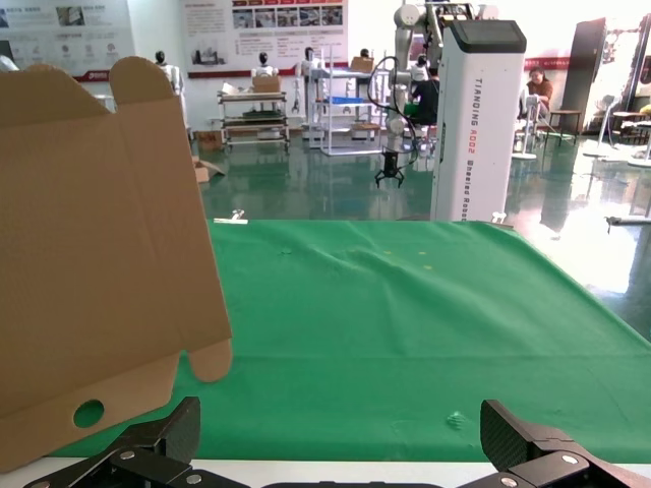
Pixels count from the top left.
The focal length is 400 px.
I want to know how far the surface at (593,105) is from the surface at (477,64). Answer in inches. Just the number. 164.0
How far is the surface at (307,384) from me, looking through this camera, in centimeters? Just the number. 40.1
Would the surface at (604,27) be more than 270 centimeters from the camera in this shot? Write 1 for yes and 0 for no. 1
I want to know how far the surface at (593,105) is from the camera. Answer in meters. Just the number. 4.881
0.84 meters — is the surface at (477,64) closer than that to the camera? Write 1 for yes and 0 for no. 0
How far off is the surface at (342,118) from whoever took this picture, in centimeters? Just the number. 485.6
